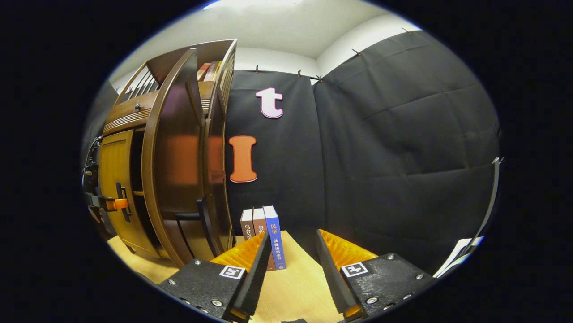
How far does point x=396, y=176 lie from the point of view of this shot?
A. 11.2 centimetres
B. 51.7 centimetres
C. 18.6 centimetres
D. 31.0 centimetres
B
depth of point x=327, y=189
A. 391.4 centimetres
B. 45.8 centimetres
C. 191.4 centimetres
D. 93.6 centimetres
D
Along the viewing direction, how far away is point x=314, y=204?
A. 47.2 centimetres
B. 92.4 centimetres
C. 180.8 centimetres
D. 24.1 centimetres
B
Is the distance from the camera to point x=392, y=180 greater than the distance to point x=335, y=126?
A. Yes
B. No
B
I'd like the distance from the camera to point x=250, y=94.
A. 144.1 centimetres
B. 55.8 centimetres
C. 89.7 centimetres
C
